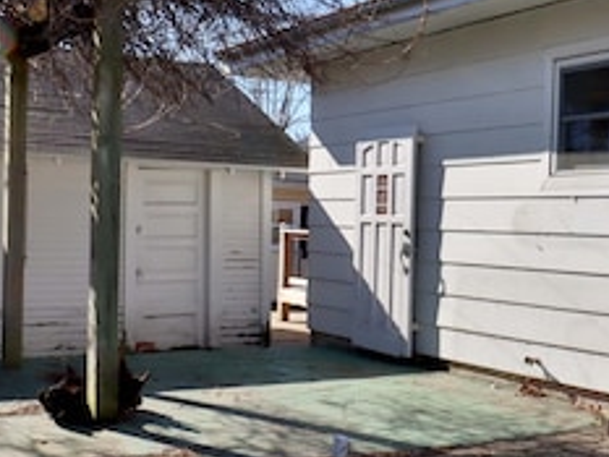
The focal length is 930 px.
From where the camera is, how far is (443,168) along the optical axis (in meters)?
8.13

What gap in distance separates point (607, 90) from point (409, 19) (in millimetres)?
1886

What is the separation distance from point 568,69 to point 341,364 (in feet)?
11.3

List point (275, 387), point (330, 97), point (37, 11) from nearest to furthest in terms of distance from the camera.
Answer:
point (37, 11) < point (275, 387) < point (330, 97)

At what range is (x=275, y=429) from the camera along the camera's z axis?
5970 mm

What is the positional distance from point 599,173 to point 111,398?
370 centimetres

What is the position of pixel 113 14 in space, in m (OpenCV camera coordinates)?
(-1.06, -1.20, 5.43)

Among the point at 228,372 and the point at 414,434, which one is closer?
the point at 414,434

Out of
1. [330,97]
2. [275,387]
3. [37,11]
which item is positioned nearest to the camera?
[37,11]

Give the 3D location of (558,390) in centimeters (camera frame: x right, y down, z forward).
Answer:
(194, 124, 697)

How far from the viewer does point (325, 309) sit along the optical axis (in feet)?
32.2

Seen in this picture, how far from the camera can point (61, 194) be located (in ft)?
31.9

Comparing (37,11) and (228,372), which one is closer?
(37,11)

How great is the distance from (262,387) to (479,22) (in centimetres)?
347

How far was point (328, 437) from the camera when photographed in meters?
5.75

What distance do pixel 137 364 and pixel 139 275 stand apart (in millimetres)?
1323

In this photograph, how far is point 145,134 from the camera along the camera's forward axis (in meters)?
10.1

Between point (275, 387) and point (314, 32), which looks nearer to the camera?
point (314, 32)

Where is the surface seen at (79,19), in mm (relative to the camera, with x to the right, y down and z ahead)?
(-1415, -1320, 6132)

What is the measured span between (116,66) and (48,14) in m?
0.73

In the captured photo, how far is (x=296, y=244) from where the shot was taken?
14.9 meters

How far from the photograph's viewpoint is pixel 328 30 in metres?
5.75

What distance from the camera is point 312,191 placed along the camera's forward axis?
32.7 feet
